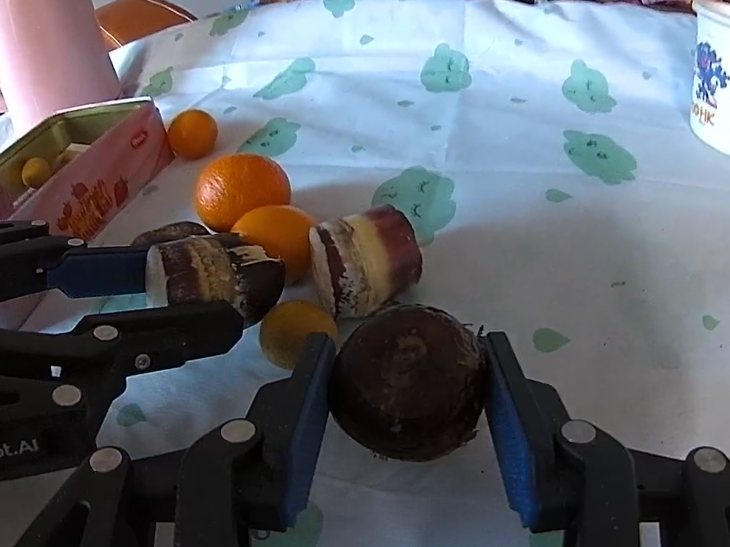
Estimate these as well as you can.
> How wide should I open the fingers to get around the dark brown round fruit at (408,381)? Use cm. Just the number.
3.8
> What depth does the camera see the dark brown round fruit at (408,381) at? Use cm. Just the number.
10.1
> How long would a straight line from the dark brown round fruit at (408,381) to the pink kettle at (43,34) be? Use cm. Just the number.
47.4
